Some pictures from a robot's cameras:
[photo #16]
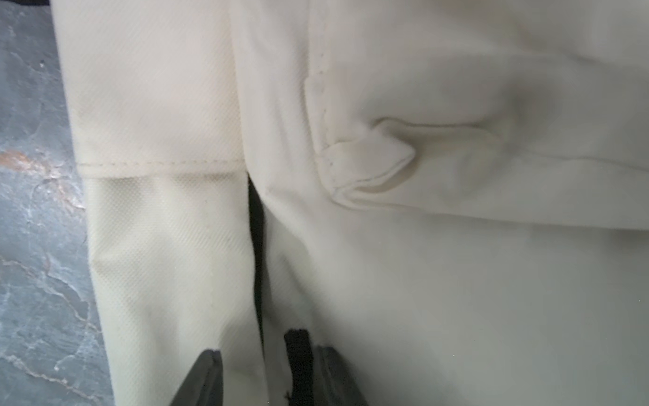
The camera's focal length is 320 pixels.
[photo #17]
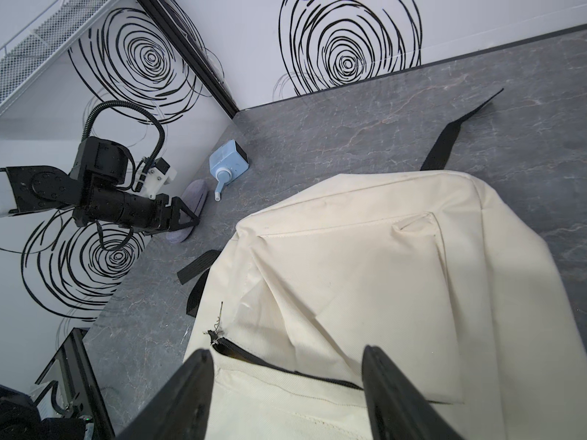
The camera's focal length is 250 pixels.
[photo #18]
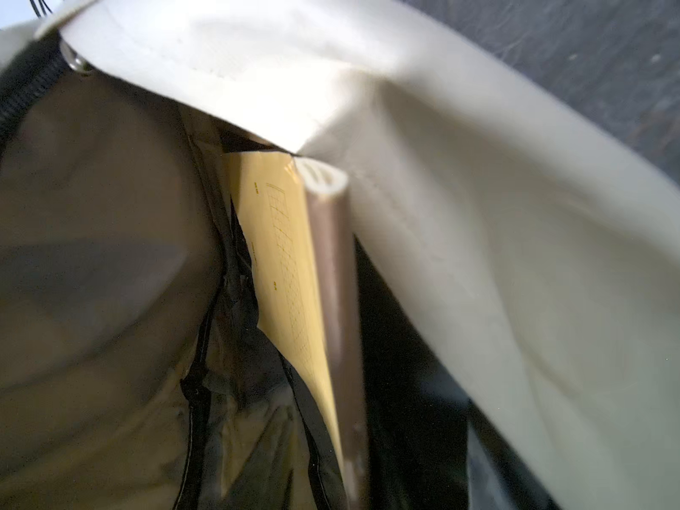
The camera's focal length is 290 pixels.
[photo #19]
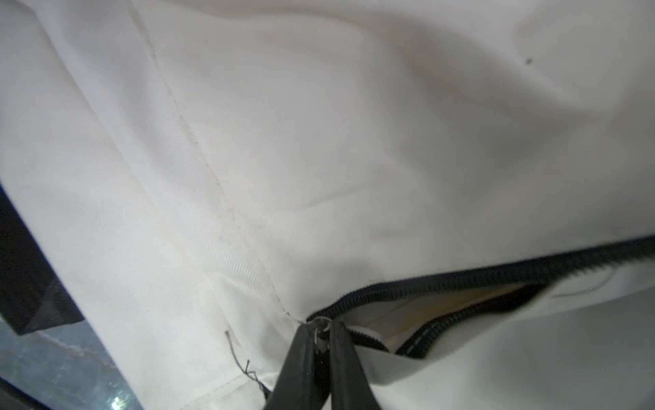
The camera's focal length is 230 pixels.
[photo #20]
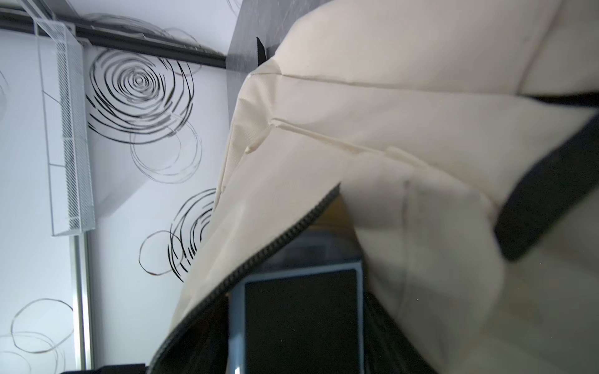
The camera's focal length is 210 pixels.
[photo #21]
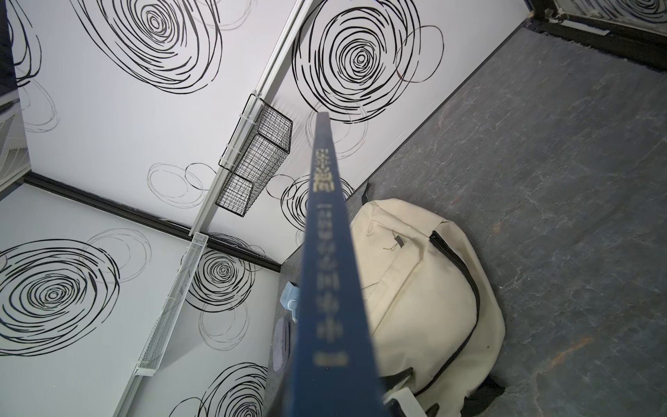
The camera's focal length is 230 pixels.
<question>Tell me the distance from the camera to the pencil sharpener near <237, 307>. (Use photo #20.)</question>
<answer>6.6 centimetres.</answer>
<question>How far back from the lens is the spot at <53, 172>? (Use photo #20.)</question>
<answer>52.6 centimetres.</answer>
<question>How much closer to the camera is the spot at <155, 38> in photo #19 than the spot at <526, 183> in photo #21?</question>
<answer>29.3 centimetres.</answer>
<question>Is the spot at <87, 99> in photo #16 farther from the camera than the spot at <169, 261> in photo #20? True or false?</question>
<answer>False.</answer>
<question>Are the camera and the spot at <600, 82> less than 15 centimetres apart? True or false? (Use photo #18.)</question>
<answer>True.</answer>
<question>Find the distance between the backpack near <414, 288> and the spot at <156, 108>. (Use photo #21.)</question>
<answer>79.8 centimetres.</answer>
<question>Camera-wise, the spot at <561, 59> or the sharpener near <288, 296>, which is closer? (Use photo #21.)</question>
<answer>The spot at <561, 59>.</answer>
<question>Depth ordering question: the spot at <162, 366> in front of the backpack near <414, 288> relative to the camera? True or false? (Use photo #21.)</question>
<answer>False.</answer>
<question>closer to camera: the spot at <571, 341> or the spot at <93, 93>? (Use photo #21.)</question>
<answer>The spot at <571, 341>.</answer>
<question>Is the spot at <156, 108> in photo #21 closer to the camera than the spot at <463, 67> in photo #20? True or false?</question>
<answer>False.</answer>
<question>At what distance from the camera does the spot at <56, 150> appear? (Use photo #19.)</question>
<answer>10.1 centimetres.</answer>
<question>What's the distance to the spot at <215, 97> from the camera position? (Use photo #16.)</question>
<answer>8.6 centimetres.</answer>
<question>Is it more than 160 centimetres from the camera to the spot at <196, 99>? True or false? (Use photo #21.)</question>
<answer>False.</answer>
